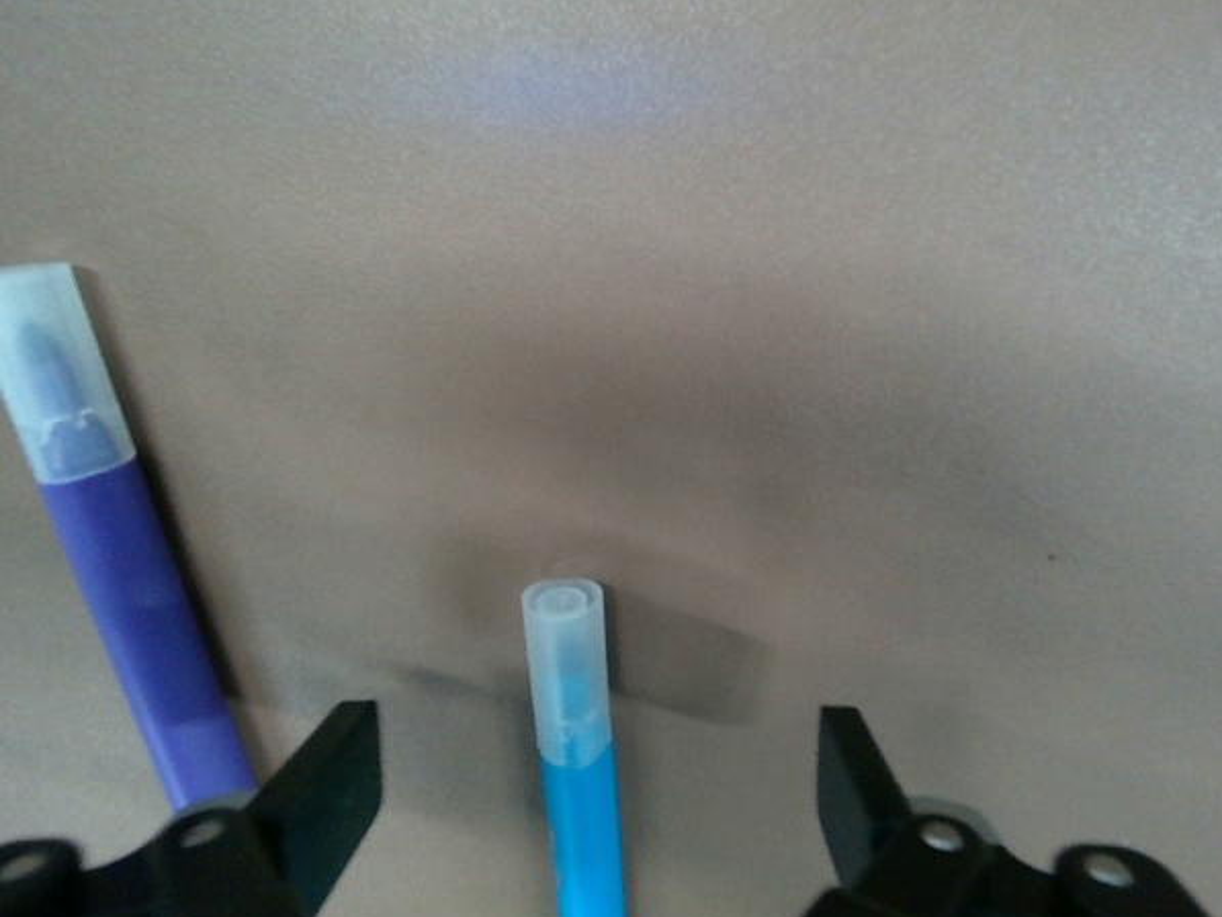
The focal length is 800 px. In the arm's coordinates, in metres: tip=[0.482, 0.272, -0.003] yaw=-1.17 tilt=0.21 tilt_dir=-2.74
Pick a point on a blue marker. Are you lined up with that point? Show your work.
Blue marker: pixel (576, 768)
Going straight down, the gripper lands at: (607, 729)
Offset right in the picture ≈ -0.006 m
Offset up in the picture ≈ -0.004 m
Picture right, in the arm's axes = (cos(yaw), sin(yaw)) = (cos(-1.17), sin(-1.17)) = (0.390, -0.921)
Picture up, in the arm's axes = (-sin(yaw), cos(yaw)) = (0.921, 0.390)
Move = offset right × picture right + offset up × picture up = -0.006 × (0.390, -0.921) + (-0.004) × (0.921, 0.390) = (-0.006, 0.004) m
Goal = tip + move = (0.482, 0.272) + (-0.006, 0.004) = (0.476, 0.276) m
Length of the move = √((-0.006)² + 0.004²) = 0.007 m
Lined up (within 0.02 m)? 0.007 < 0.02, so yes
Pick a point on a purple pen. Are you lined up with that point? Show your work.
Purple pen: pixel (123, 602)
Going straight down, the gripper lands at: (607, 729)
Offset right in the picture ≈ -0.088 m
Offset up in the picture ≈ 0.035 m
Picture right, in the arm's axes = (cos(yaw), sin(yaw)) = (cos(-1.17), sin(-1.17)) = (0.390, -0.921)
Picture up, in the arm's axes = (-sin(yaw), cos(yaw)) = (0.921, 0.390)
Move = offset right × picture right + offset up × picture up = -0.088 × (0.390, -0.921) + 0.035 × (0.921, 0.390) = (-0.002, 0.095) m
Goal = tip + move = (0.482, 0.272) + (-0.002, 0.095) = (0.480, 0.367) m
Length of the move = √((-0.002)² + 0.095²) = 0.095 m
Lined up (within 0.02 m)? 0.095 ≥ 0.02, so no
